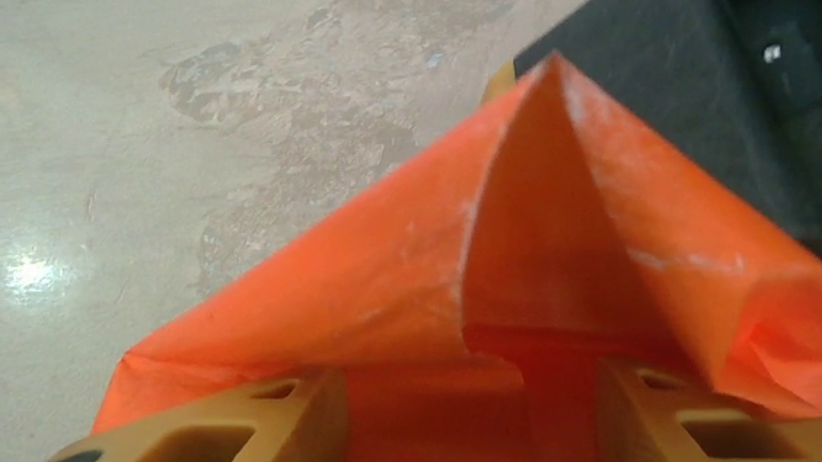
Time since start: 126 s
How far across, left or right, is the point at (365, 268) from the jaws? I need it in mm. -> left 14
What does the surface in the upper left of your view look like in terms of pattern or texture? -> It is a shiny pale grey surface with irregular brownish, mottled patches.
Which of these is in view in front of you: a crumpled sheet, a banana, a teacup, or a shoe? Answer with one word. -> Sheet
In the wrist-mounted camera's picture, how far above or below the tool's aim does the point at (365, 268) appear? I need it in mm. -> up 27
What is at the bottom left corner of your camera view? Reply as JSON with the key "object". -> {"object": "gripper finger"}
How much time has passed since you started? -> It has been 126 seconds since the start.
